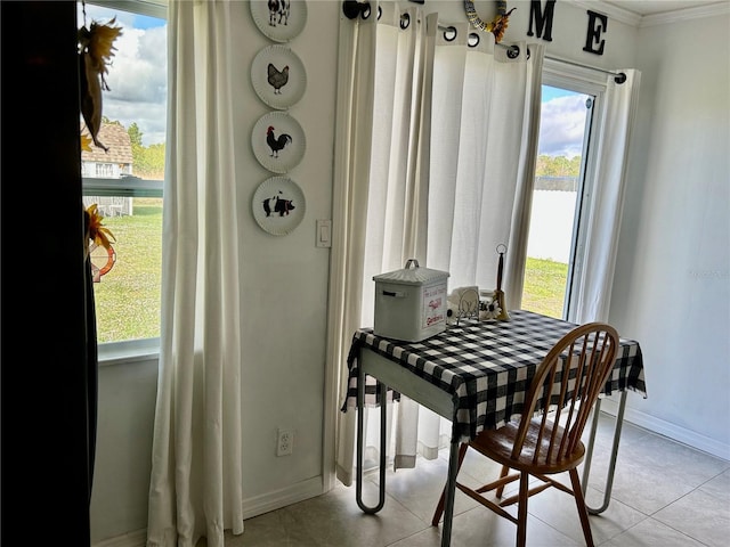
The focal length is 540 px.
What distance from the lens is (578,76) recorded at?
2980 mm

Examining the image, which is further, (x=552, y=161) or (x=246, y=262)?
(x=552, y=161)

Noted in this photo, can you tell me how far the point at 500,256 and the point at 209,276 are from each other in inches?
52.2

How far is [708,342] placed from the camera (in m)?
3.04

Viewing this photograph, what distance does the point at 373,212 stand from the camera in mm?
2307

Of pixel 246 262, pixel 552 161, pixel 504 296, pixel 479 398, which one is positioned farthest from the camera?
pixel 552 161

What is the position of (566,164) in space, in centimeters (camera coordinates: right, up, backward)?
(121, 65, -321)

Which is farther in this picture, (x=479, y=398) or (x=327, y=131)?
(x=327, y=131)

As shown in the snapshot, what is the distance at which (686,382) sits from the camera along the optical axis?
3.15 meters

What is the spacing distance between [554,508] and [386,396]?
37.9 inches

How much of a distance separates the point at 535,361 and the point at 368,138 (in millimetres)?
1071

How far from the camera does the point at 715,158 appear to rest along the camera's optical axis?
296 cm

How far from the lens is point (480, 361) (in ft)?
5.83

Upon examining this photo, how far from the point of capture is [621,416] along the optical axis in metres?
2.18

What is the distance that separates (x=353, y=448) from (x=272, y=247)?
3.19 ft

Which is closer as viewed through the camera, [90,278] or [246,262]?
[90,278]

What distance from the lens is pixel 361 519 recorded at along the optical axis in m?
2.25

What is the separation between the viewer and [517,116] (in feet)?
8.64

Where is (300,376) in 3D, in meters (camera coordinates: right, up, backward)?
(-0.27, -0.44, -2.27)

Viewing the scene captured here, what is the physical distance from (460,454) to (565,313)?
1.62m

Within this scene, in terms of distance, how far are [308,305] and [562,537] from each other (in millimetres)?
1413

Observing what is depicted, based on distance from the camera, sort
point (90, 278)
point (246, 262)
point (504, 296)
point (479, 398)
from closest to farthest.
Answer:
point (90, 278)
point (479, 398)
point (246, 262)
point (504, 296)

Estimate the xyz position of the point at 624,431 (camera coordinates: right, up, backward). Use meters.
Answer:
(1.58, -0.96, -3.26)
